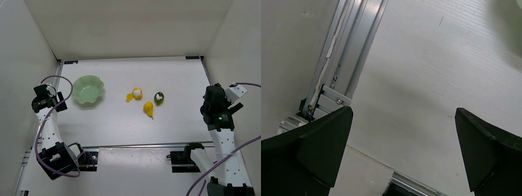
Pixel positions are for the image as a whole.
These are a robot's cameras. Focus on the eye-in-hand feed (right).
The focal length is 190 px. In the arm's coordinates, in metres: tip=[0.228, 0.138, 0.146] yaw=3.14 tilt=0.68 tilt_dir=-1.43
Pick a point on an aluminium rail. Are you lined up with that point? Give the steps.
Aluminium rail: at (351, 36)
Spot straight below the gripper: (417, 82)
Error right in the picture: about -0.107 m
Error up in the picture: about 0.070 m
Picture right, in the arm's axes = (cos(yaw), sin(yaw)) = (cos(3.14), sin(3.14)) = (-1.000, 0.002)
Picture up, in the arm's axes = (-sin(yaw), cos(yaw)) = (-0.002, -1.000)
Move = error right * picture right + error up * picture up = -0.107 * (-1.000, 0.002) + 0.070 * (-0.002, -1.000) = (0.107, -0.070) m
Goal = tip + move = (0.228, 0.138) + (0.107, -0.070) = (0.335, 0.068) m
Distance to move = sqrt(0.107^2 + (-0.070)^2) = 0.128 m
Lined up (within 0.02 m)? 0.128 >= 0.02, so no
